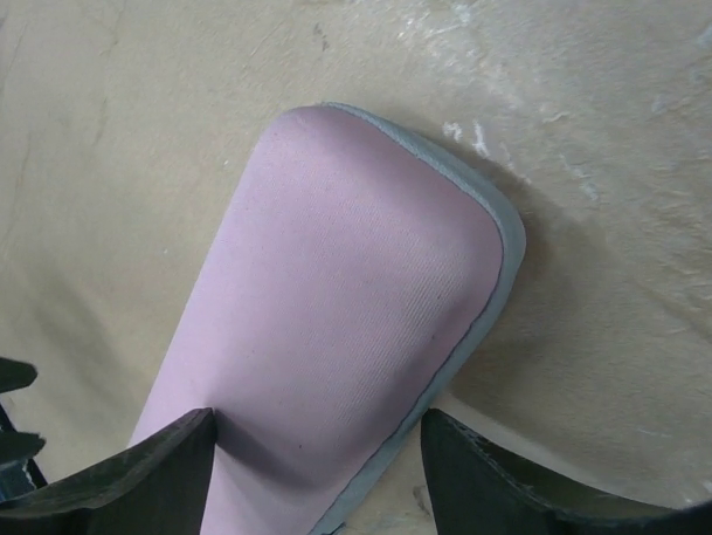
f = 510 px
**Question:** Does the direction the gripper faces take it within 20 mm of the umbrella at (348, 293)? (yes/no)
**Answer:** No.

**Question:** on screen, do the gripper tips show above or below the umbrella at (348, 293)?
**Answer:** Below.

